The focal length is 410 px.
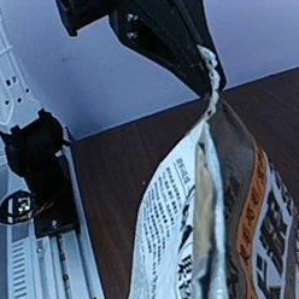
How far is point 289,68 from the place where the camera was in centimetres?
91.8

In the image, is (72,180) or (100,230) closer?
(100,230)

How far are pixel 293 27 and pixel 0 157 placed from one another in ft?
2.290

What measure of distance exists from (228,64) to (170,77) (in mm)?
135

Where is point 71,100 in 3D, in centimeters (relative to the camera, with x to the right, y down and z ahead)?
(-15.7, -9.8, 81.3)

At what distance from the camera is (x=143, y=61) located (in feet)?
2.673

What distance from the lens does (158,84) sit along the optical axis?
33.32 inches

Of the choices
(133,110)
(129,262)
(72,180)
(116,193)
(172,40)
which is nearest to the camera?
(172,40)

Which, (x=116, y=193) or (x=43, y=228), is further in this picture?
(x=116, y=193)

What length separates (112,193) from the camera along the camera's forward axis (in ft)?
2.087

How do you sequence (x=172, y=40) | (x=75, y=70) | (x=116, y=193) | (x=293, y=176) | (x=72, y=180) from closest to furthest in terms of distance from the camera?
(x=172, y=40)
(x=293, y=176)
(x=116, y=193)
(x=72, y=180)
(x=75, y=70)

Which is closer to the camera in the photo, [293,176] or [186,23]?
[186,23]

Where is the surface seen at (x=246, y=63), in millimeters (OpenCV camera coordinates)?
(214, -193, 882)

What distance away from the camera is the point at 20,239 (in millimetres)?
590

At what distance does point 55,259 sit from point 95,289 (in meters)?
0.087

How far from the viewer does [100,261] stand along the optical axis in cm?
52.3

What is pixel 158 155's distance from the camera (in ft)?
2.271

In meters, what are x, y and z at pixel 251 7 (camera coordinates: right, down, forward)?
(0.212, -0.305, 0.821)

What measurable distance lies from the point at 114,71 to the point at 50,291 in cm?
46.1

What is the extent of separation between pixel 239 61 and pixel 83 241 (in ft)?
1.759

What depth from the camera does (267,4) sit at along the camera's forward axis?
828 millimetres

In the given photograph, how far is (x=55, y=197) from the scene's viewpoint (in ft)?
2.093

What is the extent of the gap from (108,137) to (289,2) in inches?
19.58
